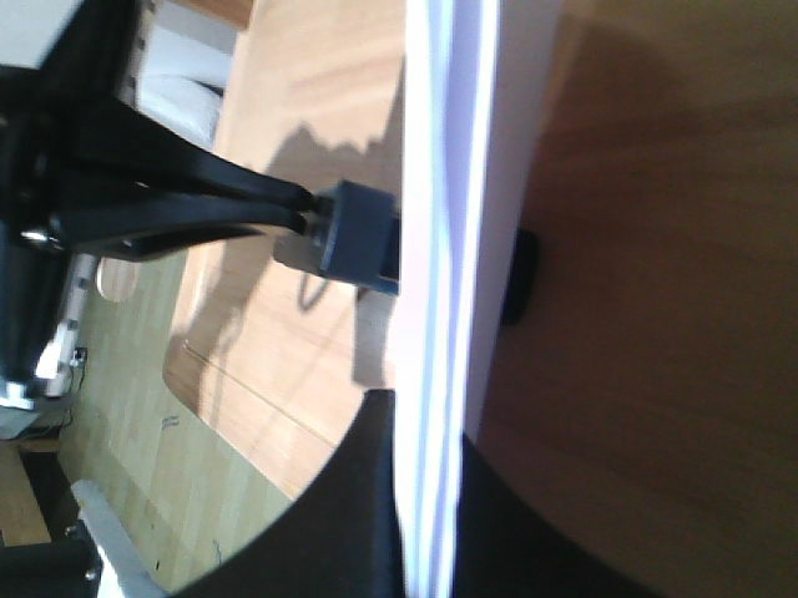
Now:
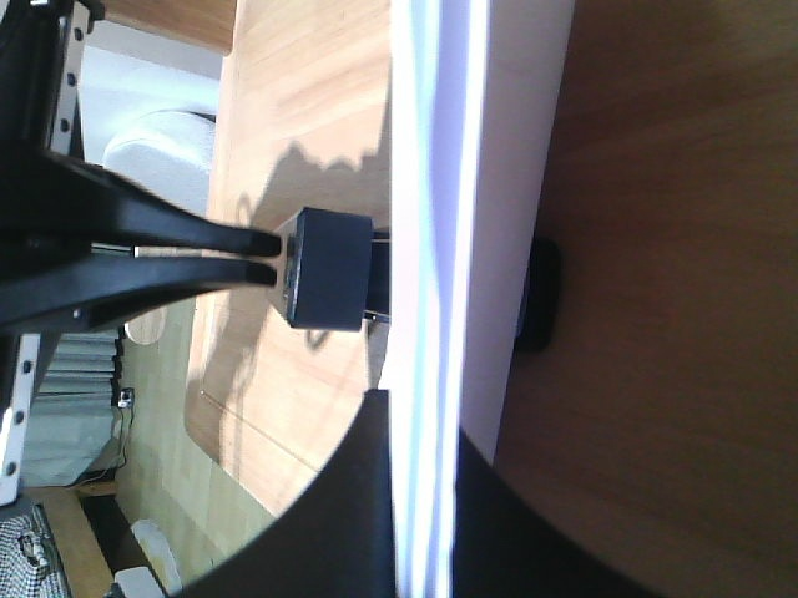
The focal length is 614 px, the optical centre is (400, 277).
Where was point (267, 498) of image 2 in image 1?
[243, 444]
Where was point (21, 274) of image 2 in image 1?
[89, 207]
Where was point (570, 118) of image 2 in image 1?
[557, 134]
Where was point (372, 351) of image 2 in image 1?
[359, 317]
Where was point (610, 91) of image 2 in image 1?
[592, 115]
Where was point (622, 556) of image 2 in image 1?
[558, 493]
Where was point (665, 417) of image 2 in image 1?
[604, 383]
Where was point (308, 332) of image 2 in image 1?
[301, 295]
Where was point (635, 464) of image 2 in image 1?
[576, 419]
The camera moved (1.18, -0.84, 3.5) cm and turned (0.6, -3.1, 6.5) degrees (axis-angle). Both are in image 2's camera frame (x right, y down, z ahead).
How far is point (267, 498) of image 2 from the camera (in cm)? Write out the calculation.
Same point in image 1: (243, 444)
Lens distortion: small
Without the rotation = (243, 444) rotated by (-0.6, 3.1, -6.5) degrees = (297, 464)
Disparity in y = 464 - 498 = -34 px
Pixels from centre = 464 - 277 = 187 px
Depth = (focal length * move down - pixels from centre * move ahead) / disparity = (614 * (-0.84) - 187 * 3.5) / (-34) = (-515.76 - 654.5) / (-34) = -1170.26 / (-34) = 34.4 cm
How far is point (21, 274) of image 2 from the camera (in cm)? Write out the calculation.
Same point in image 1: (89, 207)
Lens distortion: small
Without the rotation = (89, 207) rotated by (-0.6, 3.1, -6.5) degrees = (125, 248)
Disparity in x = 125 - 21 = 104 px
Pixels from centre = 125 - 400 = -275 px
Depth = (focal length * move right - pixels from centre * move ahead) / disparity = (614 * 1.18 - (-275) * 3.5) / 104 = (724.52 - (-962.5)) / 104 = 1687.02 / 104 = 16.2 cm
